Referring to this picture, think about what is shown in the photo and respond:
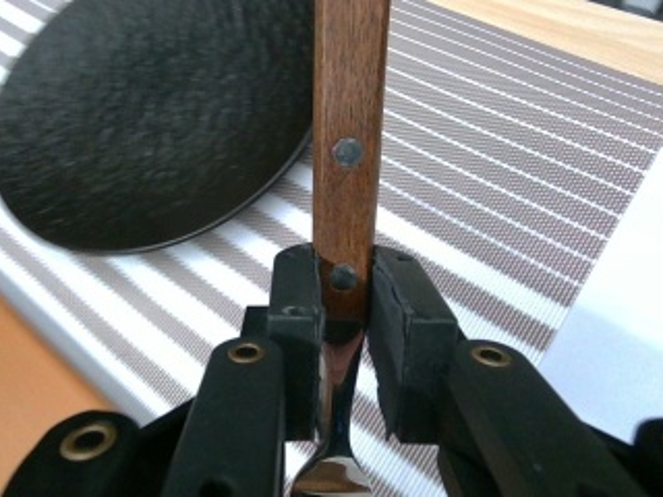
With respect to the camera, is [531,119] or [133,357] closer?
[133,357]

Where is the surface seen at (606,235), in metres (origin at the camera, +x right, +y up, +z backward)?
(0.122, 0.006, -0.210)

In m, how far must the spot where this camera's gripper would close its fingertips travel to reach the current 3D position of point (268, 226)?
0.125

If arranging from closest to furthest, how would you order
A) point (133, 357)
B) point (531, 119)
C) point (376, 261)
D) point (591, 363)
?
point (376, 261) → point (591, 363) → point (133, 357) → point (531, 119)

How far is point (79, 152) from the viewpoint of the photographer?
25.5cm

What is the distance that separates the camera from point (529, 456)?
50 millimetres

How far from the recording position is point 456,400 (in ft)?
0.217

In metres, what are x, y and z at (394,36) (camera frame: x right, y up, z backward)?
(0.037, 0.127, -0.272)

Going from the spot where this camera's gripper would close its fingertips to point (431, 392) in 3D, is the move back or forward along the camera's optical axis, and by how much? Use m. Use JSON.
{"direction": "back", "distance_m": 0.038}

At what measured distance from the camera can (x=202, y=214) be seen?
21.5 centimetres

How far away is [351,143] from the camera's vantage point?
0.264ft

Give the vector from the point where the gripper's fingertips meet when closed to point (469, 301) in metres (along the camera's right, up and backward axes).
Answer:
(0.061, -0.017, -0.094)

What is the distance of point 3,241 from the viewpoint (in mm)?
250

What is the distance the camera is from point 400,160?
0.238 meters

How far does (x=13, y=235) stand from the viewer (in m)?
0.251

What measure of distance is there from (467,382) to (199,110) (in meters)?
0.236

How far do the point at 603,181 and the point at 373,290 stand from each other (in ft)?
0.592

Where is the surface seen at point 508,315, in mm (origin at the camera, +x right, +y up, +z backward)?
(77, -29, -202)

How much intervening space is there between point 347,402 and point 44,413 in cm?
18.8

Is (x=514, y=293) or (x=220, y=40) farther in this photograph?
(x=220, y=40)

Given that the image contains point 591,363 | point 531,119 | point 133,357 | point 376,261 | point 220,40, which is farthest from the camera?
point 220,40

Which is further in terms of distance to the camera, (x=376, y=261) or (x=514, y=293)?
(x=514, y=293)

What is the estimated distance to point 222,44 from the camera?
271 millimetres

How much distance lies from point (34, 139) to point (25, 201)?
0.048 metres

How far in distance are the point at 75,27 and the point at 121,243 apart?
17.4cm

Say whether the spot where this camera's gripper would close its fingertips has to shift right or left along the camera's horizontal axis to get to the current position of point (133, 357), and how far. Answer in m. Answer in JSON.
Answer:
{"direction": "left", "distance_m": 0.098}

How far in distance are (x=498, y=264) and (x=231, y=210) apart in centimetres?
12.6
